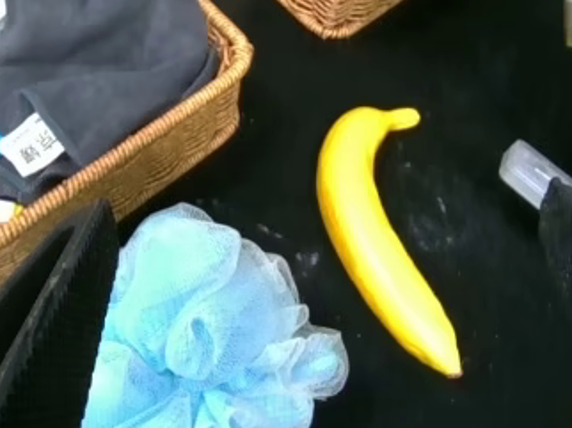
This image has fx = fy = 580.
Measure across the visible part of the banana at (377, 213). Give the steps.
Actual size ≈ 15.4 cm
Edges: (360, 109), (400, 344)
Size in the image = sqrt((400 - 360)^2 + (344 - 109)^2) = 238 px
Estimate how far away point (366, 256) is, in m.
0.336
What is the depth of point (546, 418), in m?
0.339
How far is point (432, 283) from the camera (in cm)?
36.6
